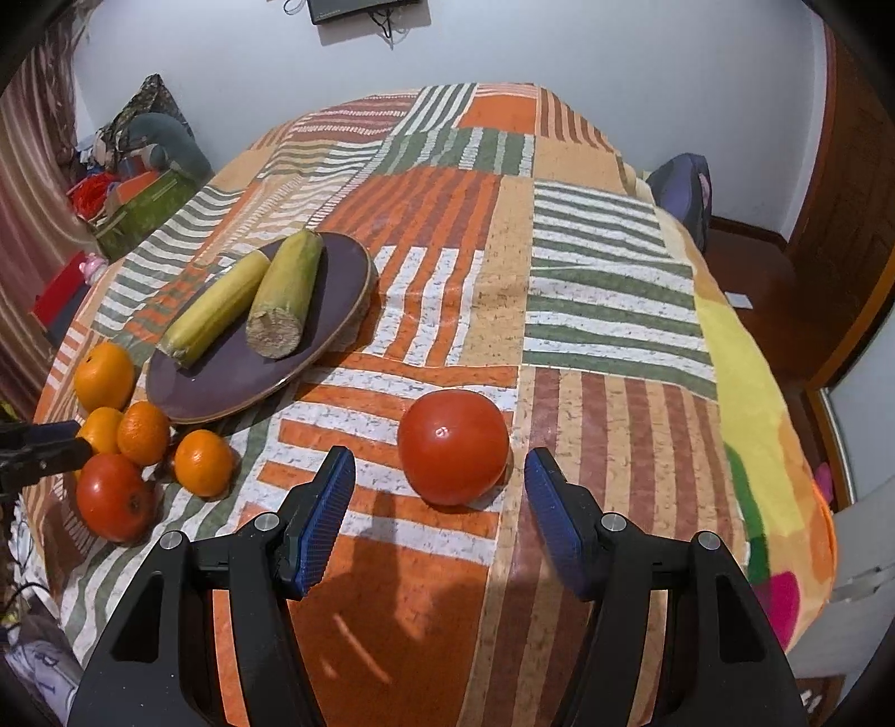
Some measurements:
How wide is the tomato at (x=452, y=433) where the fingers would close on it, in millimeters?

~42 millimeters

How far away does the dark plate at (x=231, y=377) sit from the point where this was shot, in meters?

~0.195 meters

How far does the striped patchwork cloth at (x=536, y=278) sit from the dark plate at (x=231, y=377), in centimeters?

~20.4 centimeters

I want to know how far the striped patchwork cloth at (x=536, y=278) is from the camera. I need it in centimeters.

~20.7 centimeters

